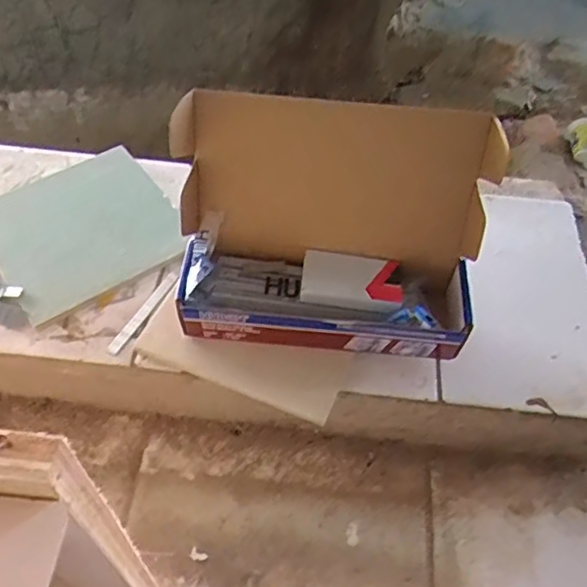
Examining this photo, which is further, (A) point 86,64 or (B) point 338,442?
(A) point 86,64

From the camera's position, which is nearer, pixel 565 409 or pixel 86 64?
pixel 565 409

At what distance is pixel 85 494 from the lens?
26.2cm

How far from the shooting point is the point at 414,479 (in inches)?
24.75

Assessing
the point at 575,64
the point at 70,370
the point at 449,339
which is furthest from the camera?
the point at 575,64

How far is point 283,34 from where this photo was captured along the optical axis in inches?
76.67

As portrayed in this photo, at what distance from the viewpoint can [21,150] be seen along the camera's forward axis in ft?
2.534

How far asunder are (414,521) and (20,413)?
440 millimetres

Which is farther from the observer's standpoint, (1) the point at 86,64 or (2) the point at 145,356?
(1) the point at 86,64

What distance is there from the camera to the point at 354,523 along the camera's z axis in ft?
1.980

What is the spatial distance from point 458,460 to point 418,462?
4.4 cm

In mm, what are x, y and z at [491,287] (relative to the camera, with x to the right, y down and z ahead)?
(231, -7, 703)

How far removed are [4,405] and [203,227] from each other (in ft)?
1.026

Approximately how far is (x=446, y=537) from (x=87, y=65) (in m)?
2.030

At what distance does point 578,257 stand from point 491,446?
237 mm

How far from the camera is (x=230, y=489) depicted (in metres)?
0.623

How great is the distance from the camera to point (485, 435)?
0.616 meters

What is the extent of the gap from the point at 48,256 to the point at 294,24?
1508mm

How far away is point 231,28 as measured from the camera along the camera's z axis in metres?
1.965

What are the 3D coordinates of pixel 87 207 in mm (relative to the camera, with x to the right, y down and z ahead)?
(-233, -97, 678)

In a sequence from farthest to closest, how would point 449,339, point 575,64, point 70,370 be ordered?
point 575,64 > point 70,370 > point 449,339

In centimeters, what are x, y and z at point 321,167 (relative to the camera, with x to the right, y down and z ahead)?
(2.9, -13.1, 62.3)

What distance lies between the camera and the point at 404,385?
591 mm
